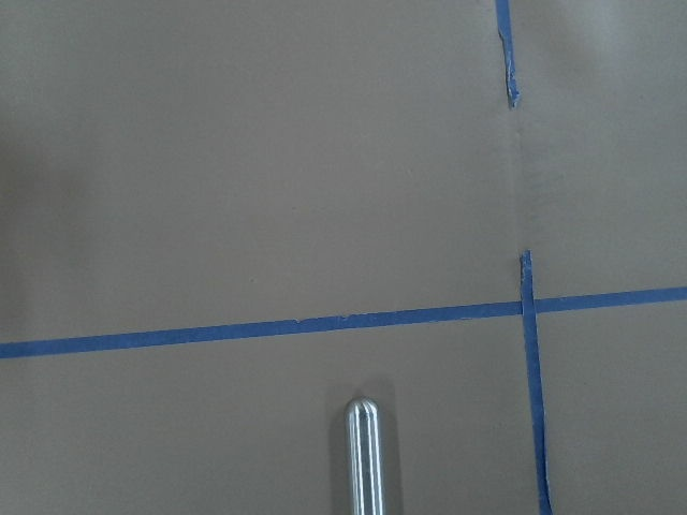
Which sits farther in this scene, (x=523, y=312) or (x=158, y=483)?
(x=523, y=312)

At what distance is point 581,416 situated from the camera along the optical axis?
36.2 centimetres

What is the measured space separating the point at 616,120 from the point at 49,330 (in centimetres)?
43.1

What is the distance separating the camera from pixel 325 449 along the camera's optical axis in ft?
1.13

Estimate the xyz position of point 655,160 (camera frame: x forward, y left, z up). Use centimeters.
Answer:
(37.8, -23.6, 7.6)

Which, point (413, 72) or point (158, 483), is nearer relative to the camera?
point (158, 483)

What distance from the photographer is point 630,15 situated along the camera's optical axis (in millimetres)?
381

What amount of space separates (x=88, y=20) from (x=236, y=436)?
0.30 metres

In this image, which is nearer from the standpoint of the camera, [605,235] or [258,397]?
[258,397]

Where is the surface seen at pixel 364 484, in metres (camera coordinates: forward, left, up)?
(0.334, -0.014, -0.150)

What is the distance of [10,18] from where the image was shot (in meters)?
0.34

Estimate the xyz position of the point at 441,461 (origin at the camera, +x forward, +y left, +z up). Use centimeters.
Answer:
(35.1, -6.8, -14.2)

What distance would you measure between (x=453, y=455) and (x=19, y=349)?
302mm

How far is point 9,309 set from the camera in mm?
328

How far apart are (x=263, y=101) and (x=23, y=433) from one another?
27.4 cm

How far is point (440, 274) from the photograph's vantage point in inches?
14.07

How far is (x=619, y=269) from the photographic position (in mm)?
371

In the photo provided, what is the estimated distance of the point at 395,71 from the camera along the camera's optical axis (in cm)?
36.2

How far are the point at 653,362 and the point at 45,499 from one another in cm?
43.4

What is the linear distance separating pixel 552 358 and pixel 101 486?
322 mm

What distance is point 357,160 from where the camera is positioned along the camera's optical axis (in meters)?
0.36
